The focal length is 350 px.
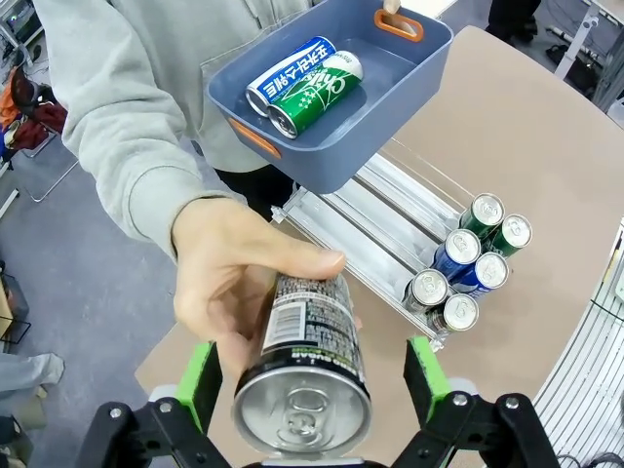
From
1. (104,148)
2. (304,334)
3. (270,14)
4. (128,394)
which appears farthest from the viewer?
(128,394)

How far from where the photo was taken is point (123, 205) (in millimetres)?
289

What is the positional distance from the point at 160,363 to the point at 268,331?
0.567 metres

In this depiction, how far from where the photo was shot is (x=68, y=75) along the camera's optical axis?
0.331 m

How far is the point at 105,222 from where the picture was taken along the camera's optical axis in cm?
172.9

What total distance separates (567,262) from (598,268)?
0.281 ft

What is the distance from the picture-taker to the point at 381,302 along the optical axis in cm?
58.8

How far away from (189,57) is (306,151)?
26.2 centimetres

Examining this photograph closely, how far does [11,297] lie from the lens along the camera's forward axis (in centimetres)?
149.8

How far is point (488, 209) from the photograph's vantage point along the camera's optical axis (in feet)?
1.555

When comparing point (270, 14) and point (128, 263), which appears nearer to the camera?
point (270, 14)

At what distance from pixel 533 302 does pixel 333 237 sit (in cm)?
39.7

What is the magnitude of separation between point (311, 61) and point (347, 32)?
112 millimetres

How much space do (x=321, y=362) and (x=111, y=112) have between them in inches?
14.72

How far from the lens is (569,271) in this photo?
559 millimetres

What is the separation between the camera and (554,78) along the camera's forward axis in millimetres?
704

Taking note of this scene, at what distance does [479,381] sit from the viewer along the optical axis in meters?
0.525

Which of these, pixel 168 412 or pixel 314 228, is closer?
pixel 168 412

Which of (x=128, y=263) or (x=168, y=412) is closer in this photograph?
(x=168, y=412)

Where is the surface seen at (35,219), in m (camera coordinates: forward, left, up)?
(1.811, 1.835, 0.116)

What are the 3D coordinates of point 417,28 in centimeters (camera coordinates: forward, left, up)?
(39.4, -14.0, 27.6)

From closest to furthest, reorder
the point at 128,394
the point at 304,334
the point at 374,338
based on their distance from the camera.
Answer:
the point at 304,334
the point at 374,338
the point at 128,394

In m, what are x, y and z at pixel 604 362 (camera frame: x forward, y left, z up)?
(0.600, -0.715, -0.305)
